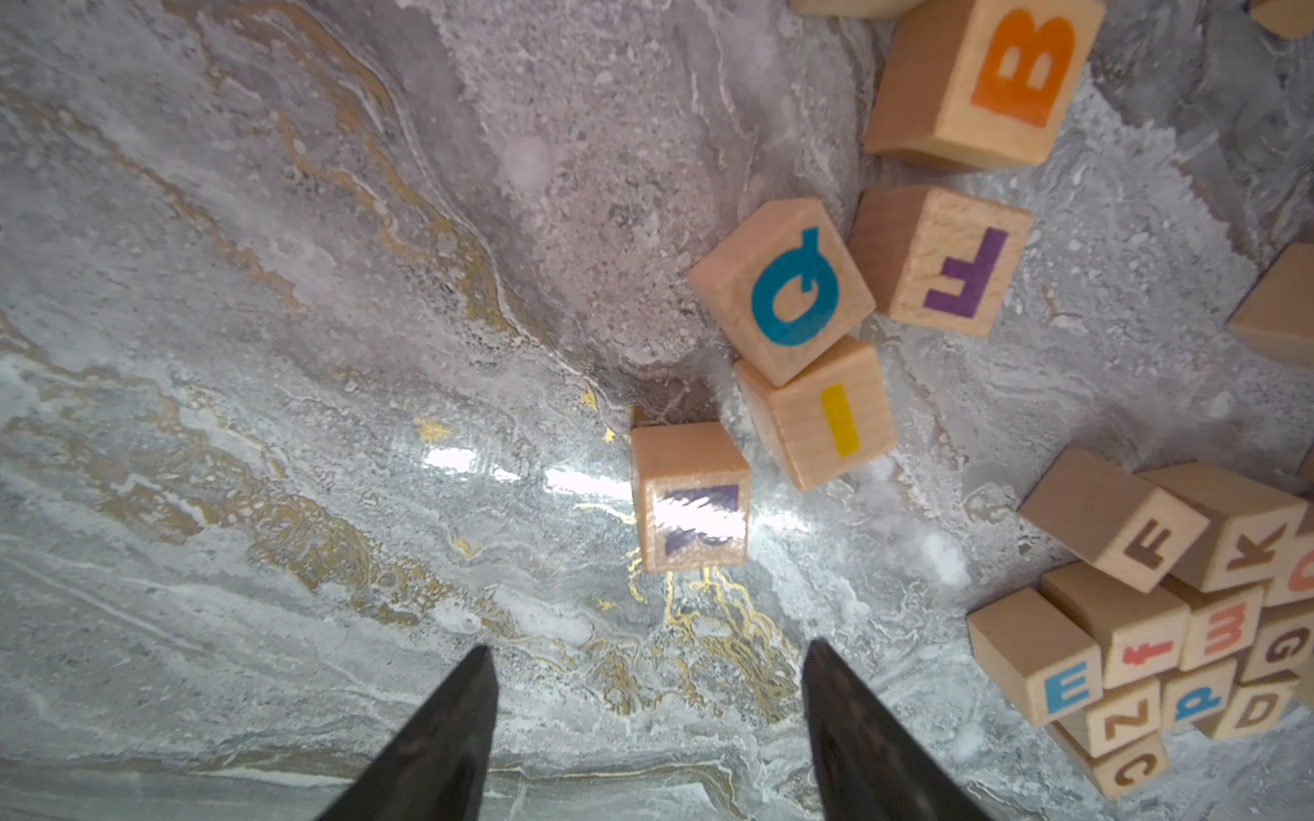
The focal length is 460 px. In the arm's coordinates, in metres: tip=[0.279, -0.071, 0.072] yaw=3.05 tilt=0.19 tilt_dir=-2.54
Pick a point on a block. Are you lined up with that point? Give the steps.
Block: at (1115, 520)
Going straight down, the gripper lands at: (627, 512)
Error right in the image ~ 0.157 m
Error up in the image ~ -0.005 m
Image right, in the arm's axes = (cos(yaw), sin(yaw)) = (cos(3.05), sin(3.05)) = (-0.996, 0.091)
Image up, in the arm's axes = (-sin(yaw), cos(yaw)) = (-0.091, -0.996)
Move = error right * image right + error up * image up = 0.157 * (-0.996, 0.091) + (-0.005) * (-0.091, -0.996) = (-0.156, 0.019) m
Target = tip + move = (0.279, -0.071) + (-0.156, 0.019) = (0.123, -0.052) m
Distance to move = sqrt((-0.156)**2 + 0.019**2) = 0.157 m
Lined up (within 0.02 m)? 0.157 >= 0.02, so no
